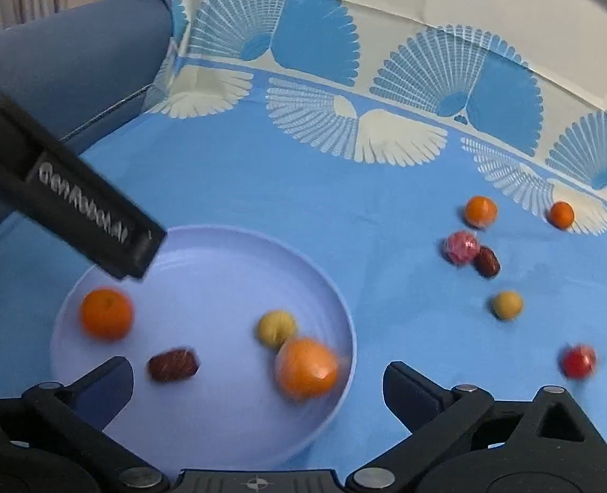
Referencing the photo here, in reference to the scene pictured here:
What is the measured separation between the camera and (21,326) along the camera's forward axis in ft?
0.772

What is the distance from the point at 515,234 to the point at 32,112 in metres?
0.535

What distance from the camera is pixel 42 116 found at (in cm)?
33.2

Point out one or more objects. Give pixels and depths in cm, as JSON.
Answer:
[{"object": "lavender plate", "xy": [209, 423], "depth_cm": 21.3}, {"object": "red fruit", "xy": [578, 362], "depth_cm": 26.8}, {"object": "blurred orange", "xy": [307, 370], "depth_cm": 22.2}, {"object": "brown date", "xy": [173, 365], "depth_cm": 22.5}, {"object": "yellow fruit", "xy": [276, 329], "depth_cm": 25.2}, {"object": "pink fruit", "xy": [460, 248], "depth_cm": 35.1}]

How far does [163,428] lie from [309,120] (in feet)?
1.440

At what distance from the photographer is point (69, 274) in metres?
0.282

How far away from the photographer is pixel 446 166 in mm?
494

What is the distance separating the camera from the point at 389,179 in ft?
1.479

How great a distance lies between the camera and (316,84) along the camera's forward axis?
56.4 centimetres

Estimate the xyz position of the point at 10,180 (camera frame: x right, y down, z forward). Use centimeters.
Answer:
(-6.9, -1.7, 7.5)

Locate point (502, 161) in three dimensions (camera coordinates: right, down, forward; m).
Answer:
(0.298, -0.129, 0.530)

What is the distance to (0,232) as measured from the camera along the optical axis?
0.293 m

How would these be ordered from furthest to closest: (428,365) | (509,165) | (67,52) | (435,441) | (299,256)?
(509,165), (67,52), (299,256), (428,365), (435,441)

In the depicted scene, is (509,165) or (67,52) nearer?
(67,52)

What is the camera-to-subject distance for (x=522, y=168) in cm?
52.9

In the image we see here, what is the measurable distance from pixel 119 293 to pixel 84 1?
0.930 m

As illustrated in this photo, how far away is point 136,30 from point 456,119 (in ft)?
1.576

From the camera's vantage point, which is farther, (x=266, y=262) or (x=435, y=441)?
(x=266, y=262)
